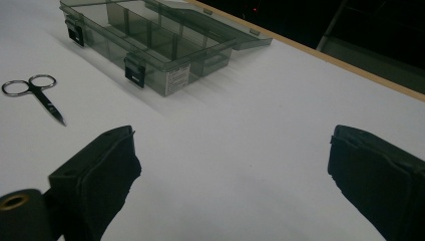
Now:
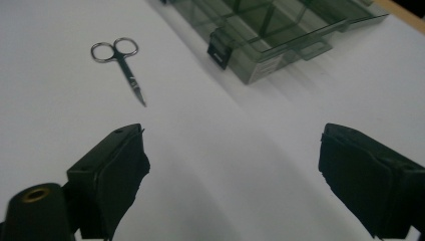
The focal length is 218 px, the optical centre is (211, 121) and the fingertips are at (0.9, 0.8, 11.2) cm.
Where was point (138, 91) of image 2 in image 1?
[57, 114]
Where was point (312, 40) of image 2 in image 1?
[211, 54]
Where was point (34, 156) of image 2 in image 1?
out of view
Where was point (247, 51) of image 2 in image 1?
[155, 64]
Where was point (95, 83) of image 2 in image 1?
[6, 114]
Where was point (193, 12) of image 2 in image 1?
[109, 48]
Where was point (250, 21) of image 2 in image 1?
[163, 52]
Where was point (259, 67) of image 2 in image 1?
[170, 78]
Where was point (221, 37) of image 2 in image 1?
[132, 59]
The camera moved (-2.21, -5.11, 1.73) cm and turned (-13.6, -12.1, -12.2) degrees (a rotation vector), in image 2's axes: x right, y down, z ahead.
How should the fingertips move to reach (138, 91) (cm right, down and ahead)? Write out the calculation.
In image 1: (57, 114)
Lens distortion: small
Without the rotation = (57, 114) rotated by (13.6, 12.1, 12.2) degrees = (122, 39)
Shift in y = 39 − 91 = -52 px
Pixels from centre = 39 − 121 = -82 px
Depth = (focal length × move down − pixels from centre × move ahead) ÷ shift = (218 × (-5.11) − (-82) × 1.73) ÷ (-52) = (-1113.98 − (-141.86)) ÷ (-52) = -972.12 ÷ (-52) = 18.7 cm
Right of the camera = (x − centre x) × depth ÷ focal length = (138 − 211) × 18.7 ÷ 218 = -6.3 cm
Down from the camera = (y − centre y) × depth ÷ focal length = (91 − 121) × 18.7 ÷ 218 = -2.6 cm
From the fingertips = (right, down, depth) − fingertips = (-6.3, -2.6, 18.7) − (0.9, 0.8, 11.2) = (-7.2, -3.4, 7.5) cm
Between the fingers? no
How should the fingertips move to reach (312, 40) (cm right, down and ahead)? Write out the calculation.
In image 1: (211, 54)
Lens distortion: small
Without the rotation = (211, 54) rotated by (13.6, 12.1, 12.2) degrees = (283, -4)
Shift in y = -4 − 40 = -44 px
Pixels from centre = -4 − 121 = -125 px
Depth = (focal length × move down − pixels from centre × move ahead) ÷ shift = (218 × (-5.11) − (-125) × 1.73) ÷ (-44) = (-1113.98 − (-216.25)) ÷ (-44) = -897.73 ÷ (-44) = 20.4 cm
Right of the camera = (x − centre x) × depth ÷ focal length = (312 − 211) × 20.4 ÷ 218 = 9.5 cm
Down from the camera = (y − centre y) × depth ÷ focal length = (40 − 121) × 20.4 ÷ 218 = -7.6 cm
From the fingertips = (right, down, depth) − fingertips = (9.5, -7.6, 20.4) − (0.9, 0.8, 11.2) = (8.6, -8.4, 9.2) cm
Between the fingers? no
